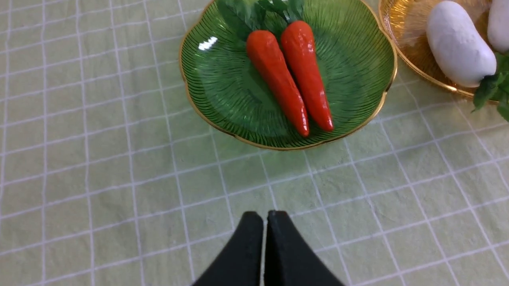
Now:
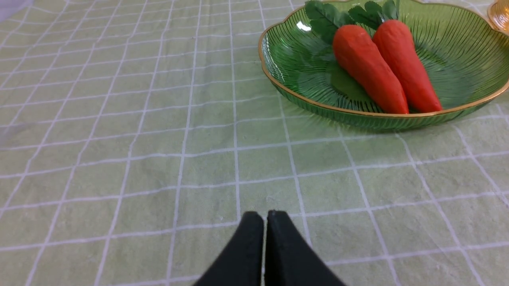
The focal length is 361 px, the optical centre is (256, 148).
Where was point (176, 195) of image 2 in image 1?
[135, 226]
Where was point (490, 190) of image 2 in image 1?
[361, 194]
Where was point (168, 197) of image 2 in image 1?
[130, 228]
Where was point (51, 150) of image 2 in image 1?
[14, 190]
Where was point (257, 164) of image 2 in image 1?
[195, 187]
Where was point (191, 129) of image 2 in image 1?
[133, 153]
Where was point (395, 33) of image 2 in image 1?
[300, 42]
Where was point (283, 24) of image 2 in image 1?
[199, 25]
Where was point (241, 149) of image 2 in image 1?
[181, 173]
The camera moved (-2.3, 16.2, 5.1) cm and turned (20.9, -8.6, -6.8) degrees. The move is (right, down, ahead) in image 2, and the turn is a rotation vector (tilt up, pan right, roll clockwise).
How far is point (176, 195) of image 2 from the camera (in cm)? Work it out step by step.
In image 1: (135, 226)
Lens distortion: small
Without the rotation = (135, 226) rotated by (-20.9, 8.6, 6.8) degrees = (162, 361)
Disparity in y = 361 - 195 = 166 px
Pixels from centre = 361 - 148 = 213 px
Depth = (focal length · move down - pixels from centre · move ahead) / disparity = (361 · 16.2 - 213 · 5.1) / 166 = (5848.2 - 1086.3) / 166 = 4761.9 / 166 = 28.7 cm
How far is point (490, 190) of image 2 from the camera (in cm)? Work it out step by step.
In image 1: (361, 194)
Lens distortion: small
Without the rotation = (361, 194) rotated by (-20.9, 8.6, 6.8) degrees = (426, 368)
Disparity in y = 368 - 190 = 178 px
Pixels from centre = 368 - 148 = 220 px
Depth = (focal length · move down - pixels from centre · move ahead) / disparity = (361 · 16.2 - 220 · 5.1) / 178 = (5848.2 - 1122) / 178 = 4726.2 / 178 = 26.6 cm
